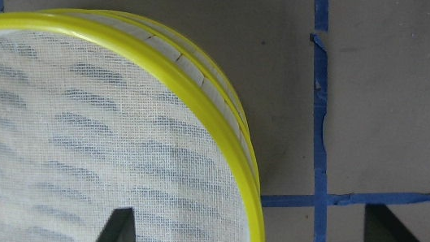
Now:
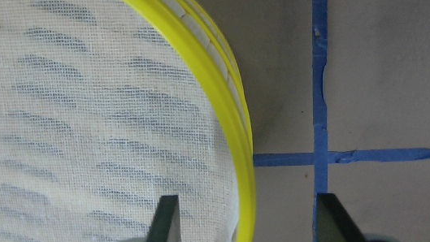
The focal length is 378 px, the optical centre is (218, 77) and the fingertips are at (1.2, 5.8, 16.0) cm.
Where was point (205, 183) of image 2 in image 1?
[217, 229]
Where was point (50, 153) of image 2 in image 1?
[79, 200]
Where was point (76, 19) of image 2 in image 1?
[110, 82]
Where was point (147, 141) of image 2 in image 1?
[167, 190]
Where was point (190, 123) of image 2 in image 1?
[206, 175]
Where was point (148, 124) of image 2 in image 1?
[168, 175]
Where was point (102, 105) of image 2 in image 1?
[128, 157]
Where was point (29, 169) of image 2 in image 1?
[59, 213]
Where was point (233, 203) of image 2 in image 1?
out of view
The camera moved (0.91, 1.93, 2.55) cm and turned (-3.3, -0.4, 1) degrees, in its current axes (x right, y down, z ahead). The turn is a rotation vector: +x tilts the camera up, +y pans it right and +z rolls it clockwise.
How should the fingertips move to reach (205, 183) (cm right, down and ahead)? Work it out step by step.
Match in image 1: (217, 229)
Lens distortion: small
Without the rotation = (217, 229) rotated by (3.3, 0.4, -1) degrees = (222, 204)
Shift in y = 204 - 183 = 21 px
Pixels from centre = 204 - 77 = 127 px
Depth = (focal length * move down - pixels from centre * move ahead) / shift = (378 * 1.93 - 127 * 2.55) / 21 = (729.54 - 323.85) / 21 = 405.69 / 21 = 19.3 cm
Right of the camera = (x - centre x) * depth / focal length = (205 - 218) * 19.3 / 378 = -0.7 cm
Down from the camera = (y - centre y) * depth / focal length = (183 - 77) * 19.3 / 378 = 5.4 cm
Offset = (right, down, depth) - fingertips = (-0.7, 5.4, 19.3) - (1.2, 5.8, 16.0) = (-1.9, -0.4, 3.3) cm
Would closing now pinch that exact spot? no
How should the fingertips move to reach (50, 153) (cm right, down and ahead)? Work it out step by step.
Match in image 1: (79, 200)
Lens distortion: small
Without the rotation = (79, 200) rotated by (3.3, 0.4, -1) degrees = (86, 178)
Shift in x = 86 - 50 = 36 px
Pixels from centre = 86 - 218 = -132 px
Depth = (focal length * move right - pixels from centre * move ahead) / shift = (378 * 0.91 - (-132) * 2.55) / 36 = (343.98 - (-336.6)) / 36 = 680.58 / 36 = 18.9 cm
Right of the camera = (x - centre x) * depth / focal length = (50 - 218) * 18.9 / 378 = -8.4 cm
Down from the camera = (y - centre y) * depth / focal length = (153 - 77) * 18.9 / 378 = 3.8 cm
Offset = (right, down, depth) - fingertips = (-8.4, 3.8, 18.9) - (1.2, 5.8, 16.0) = (-9.6, -2.0, 2.9) cm
Would closing now pinch that exact spot? no
